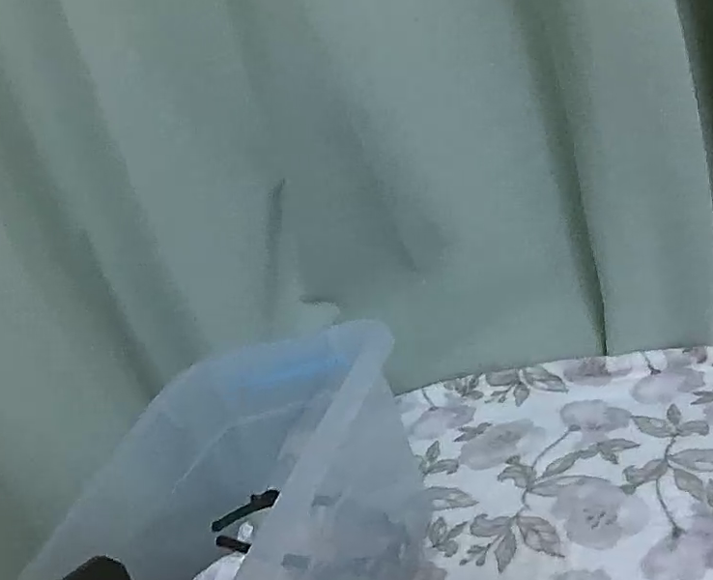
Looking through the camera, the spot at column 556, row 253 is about 20.2 inches away.
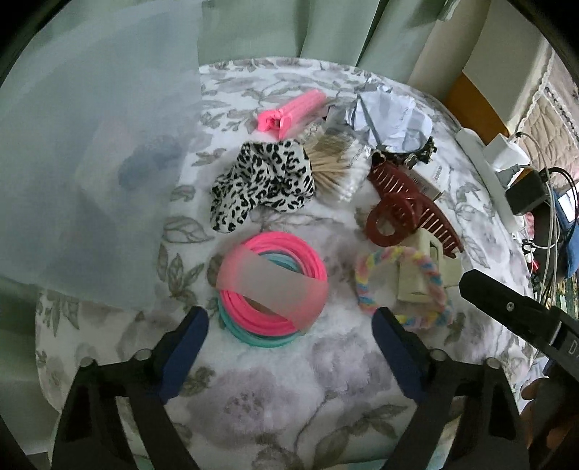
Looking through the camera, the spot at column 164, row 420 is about 1.6 inches away.
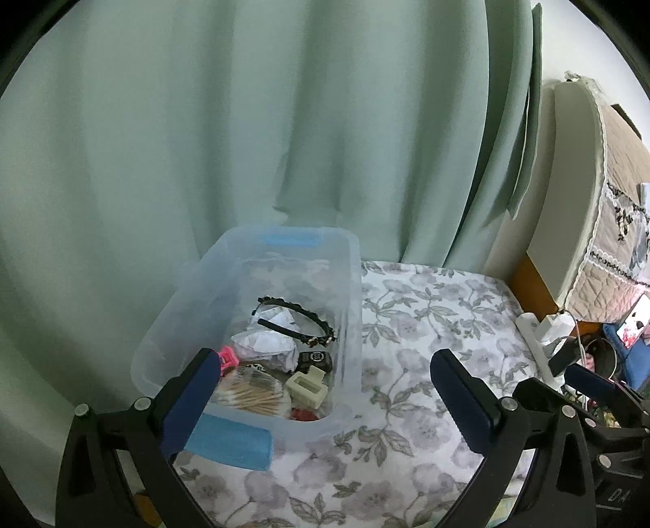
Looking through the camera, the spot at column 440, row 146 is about 14.6 inches away.
